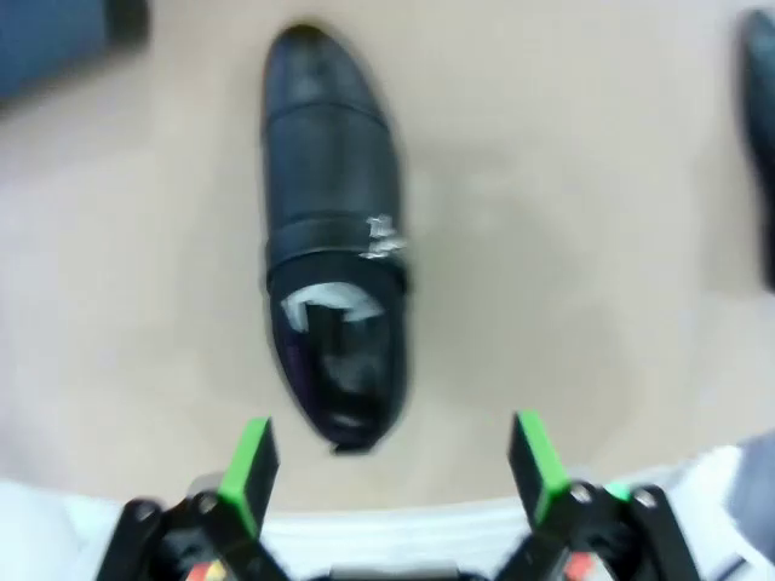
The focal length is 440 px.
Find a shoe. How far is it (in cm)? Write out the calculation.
Pixel: (332, 178)
Edges: (267, 240), (399, 235)
Span in pixels = √((399 − 267)² + (240 − 235)²) = 132 px
Actual span ≈ 7.1 cm
Depth = focal length × actual span ÷ span in pixels = 440 × 7.1 ÷ 132 = 23.7 cm
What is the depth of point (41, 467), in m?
0.37
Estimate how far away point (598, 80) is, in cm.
26.8
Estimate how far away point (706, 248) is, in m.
0.30
